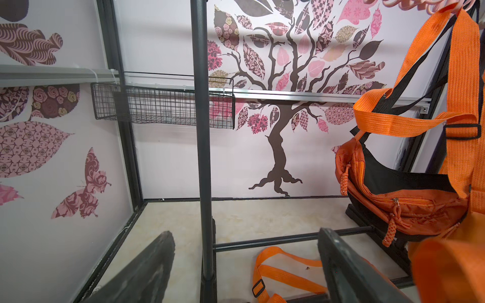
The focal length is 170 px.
To reach the orange strap at column 263, row 270, how far do I go left or right, up or down, forward or back? (in inches)
Answer: right 2, down 15, forward 8
